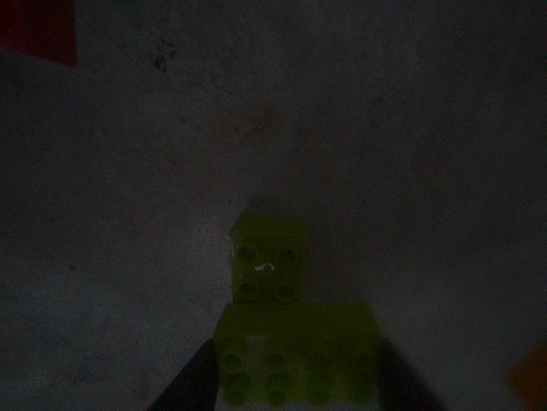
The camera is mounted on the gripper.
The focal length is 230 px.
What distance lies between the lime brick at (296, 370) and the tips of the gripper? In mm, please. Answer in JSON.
{"answer_mm": 8}
